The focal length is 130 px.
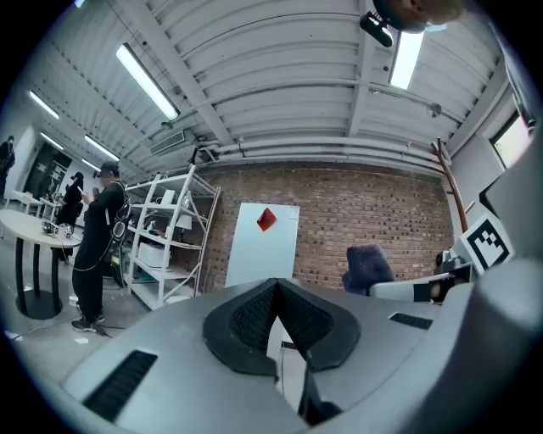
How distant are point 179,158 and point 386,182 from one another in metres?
3.646

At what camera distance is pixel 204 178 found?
2.266 metres

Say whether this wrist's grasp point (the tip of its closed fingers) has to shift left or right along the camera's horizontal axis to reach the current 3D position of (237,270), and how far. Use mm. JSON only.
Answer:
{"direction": "left", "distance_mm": 299}

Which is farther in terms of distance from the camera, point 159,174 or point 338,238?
point 159,174

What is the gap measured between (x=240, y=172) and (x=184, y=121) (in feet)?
4.497

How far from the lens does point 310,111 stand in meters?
1.400

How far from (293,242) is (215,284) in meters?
1.364

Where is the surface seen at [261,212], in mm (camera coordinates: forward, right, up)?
(1068, -109, 33)

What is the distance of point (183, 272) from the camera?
61.20 inches

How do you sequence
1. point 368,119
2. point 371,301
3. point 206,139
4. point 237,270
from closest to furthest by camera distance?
point 371,301 < point 237,270 < point 368,119 < point 206,139

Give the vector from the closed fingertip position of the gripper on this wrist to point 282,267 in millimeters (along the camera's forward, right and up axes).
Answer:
(792, 51, -321)

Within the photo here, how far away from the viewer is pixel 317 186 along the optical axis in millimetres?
1703

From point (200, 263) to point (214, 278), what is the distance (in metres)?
0.290

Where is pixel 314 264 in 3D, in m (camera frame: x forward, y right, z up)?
(1.406, 0.457, -0.565)

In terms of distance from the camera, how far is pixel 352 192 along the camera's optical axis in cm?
156.5

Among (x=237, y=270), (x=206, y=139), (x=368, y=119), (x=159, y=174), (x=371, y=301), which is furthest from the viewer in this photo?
(x=206, y=139)

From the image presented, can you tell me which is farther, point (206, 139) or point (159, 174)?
point (206, 139)

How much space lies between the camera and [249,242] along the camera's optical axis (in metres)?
1.006

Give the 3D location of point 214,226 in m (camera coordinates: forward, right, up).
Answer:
(1.864, -0.929, -0.161)

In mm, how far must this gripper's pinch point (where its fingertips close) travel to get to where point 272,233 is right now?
888

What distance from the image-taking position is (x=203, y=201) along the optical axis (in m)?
2.080

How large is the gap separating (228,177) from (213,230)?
0.945 metres

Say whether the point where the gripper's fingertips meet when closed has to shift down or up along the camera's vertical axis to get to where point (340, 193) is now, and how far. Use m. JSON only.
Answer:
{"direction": "up", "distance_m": 0.356}

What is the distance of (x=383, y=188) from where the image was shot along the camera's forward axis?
1477 mm

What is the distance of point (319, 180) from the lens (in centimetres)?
172.1

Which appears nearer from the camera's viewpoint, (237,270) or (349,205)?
(237,270)

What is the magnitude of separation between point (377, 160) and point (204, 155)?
2778mm
